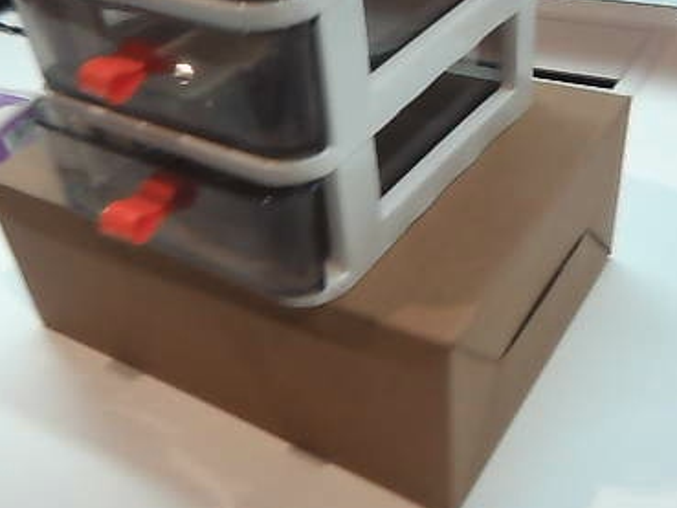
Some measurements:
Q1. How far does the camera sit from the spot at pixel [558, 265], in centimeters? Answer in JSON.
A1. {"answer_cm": 34.3}

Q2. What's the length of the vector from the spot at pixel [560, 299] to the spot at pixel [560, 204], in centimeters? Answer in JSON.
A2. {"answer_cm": 5.6}

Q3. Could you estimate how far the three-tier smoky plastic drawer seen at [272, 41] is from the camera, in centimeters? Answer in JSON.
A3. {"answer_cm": 22.4}

